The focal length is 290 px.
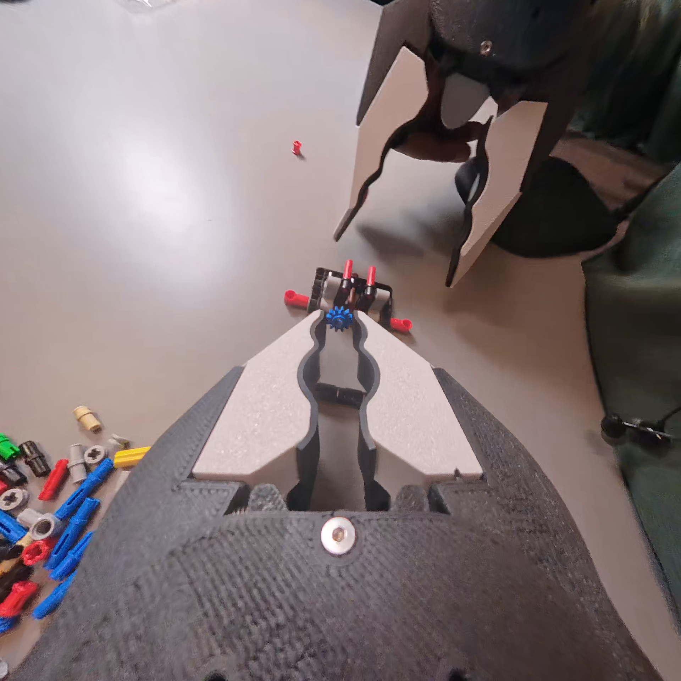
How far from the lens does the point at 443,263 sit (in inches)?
9.46

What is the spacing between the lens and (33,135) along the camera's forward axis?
191mm

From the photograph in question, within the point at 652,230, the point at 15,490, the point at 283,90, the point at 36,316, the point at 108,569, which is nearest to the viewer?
the point at 108,569

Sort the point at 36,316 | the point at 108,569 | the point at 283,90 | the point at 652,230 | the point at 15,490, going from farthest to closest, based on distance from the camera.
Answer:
the point at 283,90
the point at 652,230
the point at 36,316
the point at 15,490
the point at 108,569

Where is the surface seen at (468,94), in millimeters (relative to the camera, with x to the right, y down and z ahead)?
(75, -144, 167)

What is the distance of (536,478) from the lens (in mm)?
63

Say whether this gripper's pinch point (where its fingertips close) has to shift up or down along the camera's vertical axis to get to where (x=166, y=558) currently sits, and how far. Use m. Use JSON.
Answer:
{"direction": "down", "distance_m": 0.050}

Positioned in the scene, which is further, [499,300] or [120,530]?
[499,300]

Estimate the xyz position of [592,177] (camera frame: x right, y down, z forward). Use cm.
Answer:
(183.8, -119.1, 208.4)

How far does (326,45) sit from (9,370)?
451 mm

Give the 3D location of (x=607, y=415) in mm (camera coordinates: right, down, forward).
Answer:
(182, 51, 195)

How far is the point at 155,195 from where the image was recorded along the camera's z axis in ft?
0.644

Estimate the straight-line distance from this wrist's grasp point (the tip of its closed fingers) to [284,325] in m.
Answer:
0.045

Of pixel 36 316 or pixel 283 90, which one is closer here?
pixel 36 316

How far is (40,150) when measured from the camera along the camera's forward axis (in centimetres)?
18.8

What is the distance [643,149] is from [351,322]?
1.011 ft

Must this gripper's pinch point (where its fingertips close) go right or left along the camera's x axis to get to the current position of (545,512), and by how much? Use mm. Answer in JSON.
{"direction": "right", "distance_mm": 41}

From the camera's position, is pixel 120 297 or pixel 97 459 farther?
pixel 120 297

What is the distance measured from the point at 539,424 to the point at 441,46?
234mm

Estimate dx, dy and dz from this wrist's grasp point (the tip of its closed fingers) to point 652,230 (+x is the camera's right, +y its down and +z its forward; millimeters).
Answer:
(254, -75, 80)

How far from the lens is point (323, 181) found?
0.805 feet

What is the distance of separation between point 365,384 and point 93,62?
0.347 m

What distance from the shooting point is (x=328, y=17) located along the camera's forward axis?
0.381 m

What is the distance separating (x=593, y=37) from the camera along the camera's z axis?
13.5 centimetres

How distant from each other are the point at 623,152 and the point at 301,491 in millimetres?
3639

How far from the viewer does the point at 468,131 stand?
0.198 metres

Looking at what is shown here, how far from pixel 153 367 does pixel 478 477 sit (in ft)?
0.514
